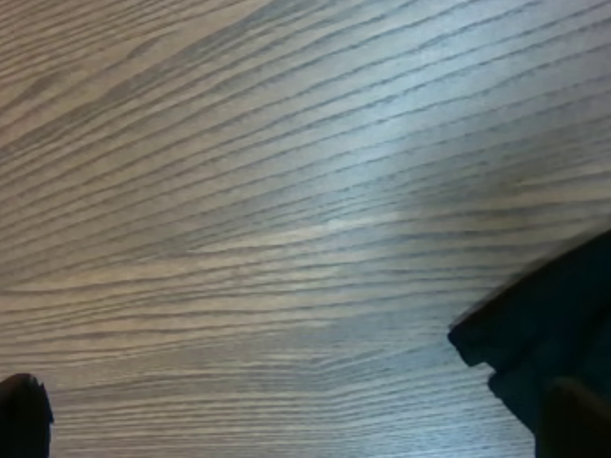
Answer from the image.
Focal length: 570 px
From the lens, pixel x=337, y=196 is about 0.30 m away.
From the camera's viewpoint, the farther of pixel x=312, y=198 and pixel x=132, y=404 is pixel x=132, y=404.
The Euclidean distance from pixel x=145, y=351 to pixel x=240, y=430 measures 0.07 m.
